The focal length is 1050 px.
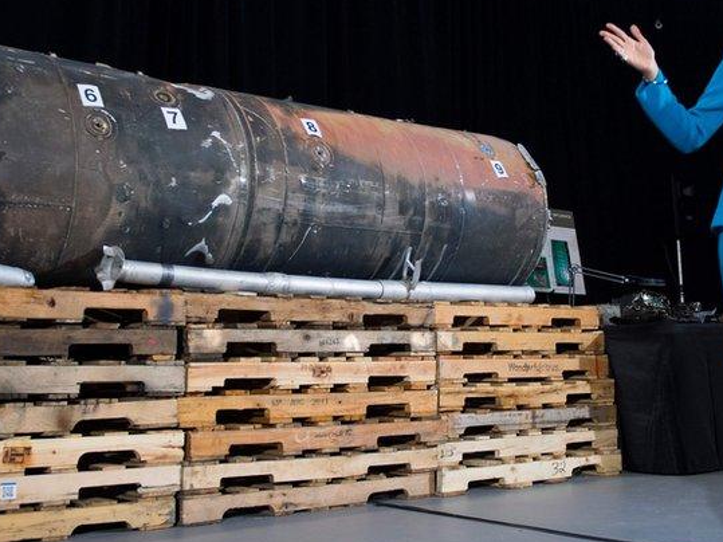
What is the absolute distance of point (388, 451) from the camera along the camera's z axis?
16.7ft

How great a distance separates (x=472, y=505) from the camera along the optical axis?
492 centimetres

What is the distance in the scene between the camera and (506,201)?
596 cm

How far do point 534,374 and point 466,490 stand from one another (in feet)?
2.69

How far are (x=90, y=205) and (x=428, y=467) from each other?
2102 mm

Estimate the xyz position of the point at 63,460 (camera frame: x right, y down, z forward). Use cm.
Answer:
(-115, 73, 407)

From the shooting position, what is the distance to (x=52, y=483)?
13.2 feet

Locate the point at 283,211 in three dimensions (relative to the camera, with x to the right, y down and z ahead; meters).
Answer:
(-0.37, -0.28, 4.95)

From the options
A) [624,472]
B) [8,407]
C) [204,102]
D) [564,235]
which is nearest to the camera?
[8,407]

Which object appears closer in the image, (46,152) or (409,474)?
(46,152)

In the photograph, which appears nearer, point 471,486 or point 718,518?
point 718,518

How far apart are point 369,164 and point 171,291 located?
1.35m

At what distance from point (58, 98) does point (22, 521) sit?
67.8 inches

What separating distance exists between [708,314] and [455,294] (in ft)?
7.39

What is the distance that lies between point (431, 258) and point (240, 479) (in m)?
1.58

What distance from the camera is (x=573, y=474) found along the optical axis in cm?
599

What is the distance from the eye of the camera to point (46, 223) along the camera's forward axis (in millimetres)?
4284

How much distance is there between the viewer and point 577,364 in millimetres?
6070

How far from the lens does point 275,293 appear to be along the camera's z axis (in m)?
4.94

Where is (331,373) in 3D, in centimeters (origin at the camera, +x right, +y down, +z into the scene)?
(-14, 48, 495)

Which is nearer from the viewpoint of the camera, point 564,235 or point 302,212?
point 302,212

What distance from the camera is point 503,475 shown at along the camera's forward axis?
5512 mm

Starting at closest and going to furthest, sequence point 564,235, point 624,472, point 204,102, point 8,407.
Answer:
point 8,407 → point 204,102 → point 624,472 → point 564,235
